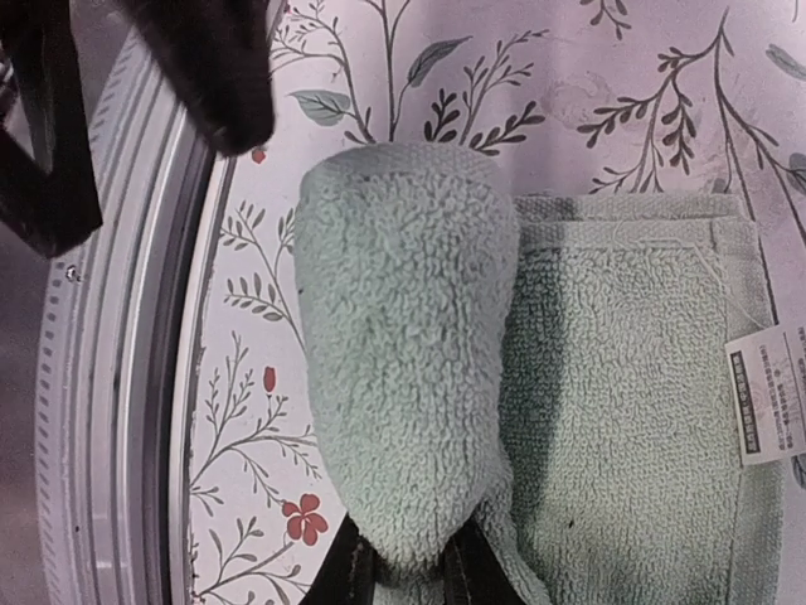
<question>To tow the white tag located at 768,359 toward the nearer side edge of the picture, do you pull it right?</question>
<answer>Yes.</answer>
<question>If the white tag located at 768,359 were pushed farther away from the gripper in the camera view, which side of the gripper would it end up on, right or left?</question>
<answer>Right.</answer>
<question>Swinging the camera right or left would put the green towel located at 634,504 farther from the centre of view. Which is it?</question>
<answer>Left.</answer>
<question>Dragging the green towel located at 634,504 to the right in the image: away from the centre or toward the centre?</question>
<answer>Away from the centre.</answer>
